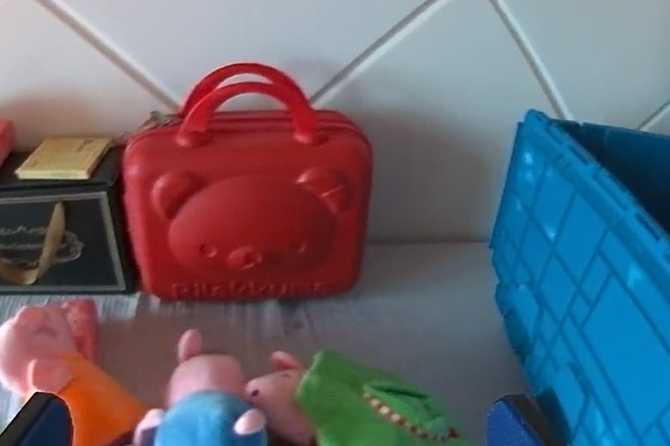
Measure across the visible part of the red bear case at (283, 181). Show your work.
Actual size ≈ 28.4 cm
Endpoints: (125, 181), (370, 181)
Size in the image = 370 - 125 = 245 px
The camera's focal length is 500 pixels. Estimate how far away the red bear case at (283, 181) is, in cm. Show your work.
Depth = focal length × actual size / size in the image = 500 × 28.4 / 245 = 58.0 cm
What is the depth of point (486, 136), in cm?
72.0
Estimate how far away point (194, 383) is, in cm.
46.3
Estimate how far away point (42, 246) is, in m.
0.624
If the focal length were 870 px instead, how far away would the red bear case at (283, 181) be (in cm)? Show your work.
Depth = focal length × actual size / size in the image = 870 × 28.4 / 245 = 100.8 cm
